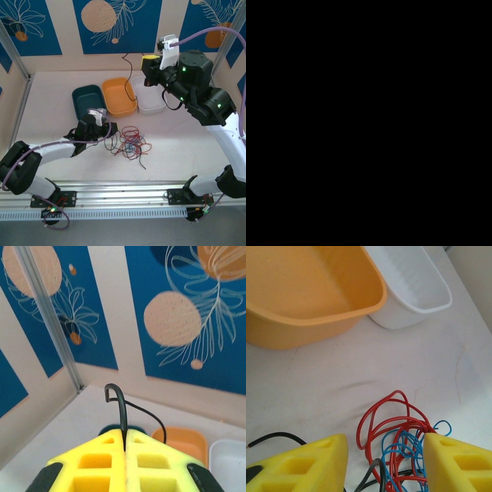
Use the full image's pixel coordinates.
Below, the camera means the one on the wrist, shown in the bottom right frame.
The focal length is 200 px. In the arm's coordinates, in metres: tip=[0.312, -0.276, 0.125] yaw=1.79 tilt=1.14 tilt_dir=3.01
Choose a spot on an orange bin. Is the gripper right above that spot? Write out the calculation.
Orange bin: pixel (295, 297)
Spot straight below the gripper: (308, 467)
Offset right in the image ≈ -0.053 m
Offset up in the image ≈ 0.170 m
Image right, in the arm's axes = (cos(yaw), sin(yaw)) = (cos(1.79), sin(1.79)) = (-0.217, 0.976)
Image up, in the arm's axes = (-sin(yaw), cos(yaw)) = (-0.976, -0.217)
Move = offset right × image right + offset up × image up = -0.053 × (-0.217, 0.976) + 0.170 × (-0.976, -0.217) = (-0.154, -0.089) m
Target = tip + move = (0.312, -0.276) + (-0.154, -0.089) = (0.158, -0.365) m
Length of the move = √((-0.154)² + (-0.089)²) = 0.178 m
Lined up (within 0.02 m)? 0.178 ≥ 0.02, so no
